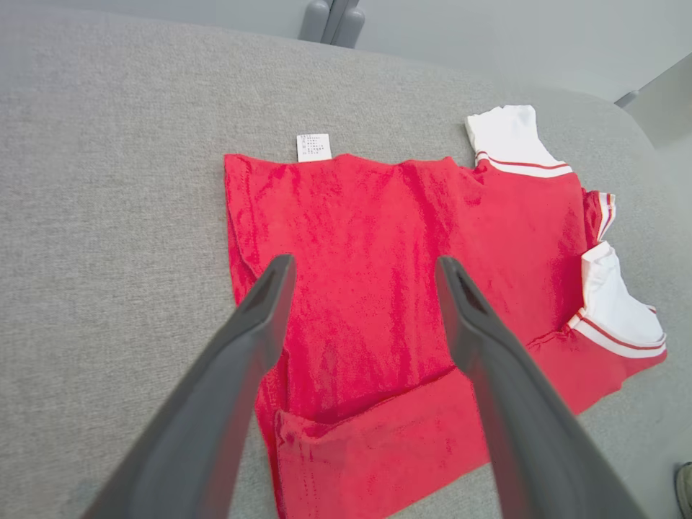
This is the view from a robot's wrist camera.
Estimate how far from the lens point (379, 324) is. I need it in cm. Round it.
26 cm
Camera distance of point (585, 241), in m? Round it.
0.37 m
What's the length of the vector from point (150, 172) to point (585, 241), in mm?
415 mm
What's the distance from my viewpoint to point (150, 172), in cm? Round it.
24 cm
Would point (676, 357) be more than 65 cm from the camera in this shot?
no
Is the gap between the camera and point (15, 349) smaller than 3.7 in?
no
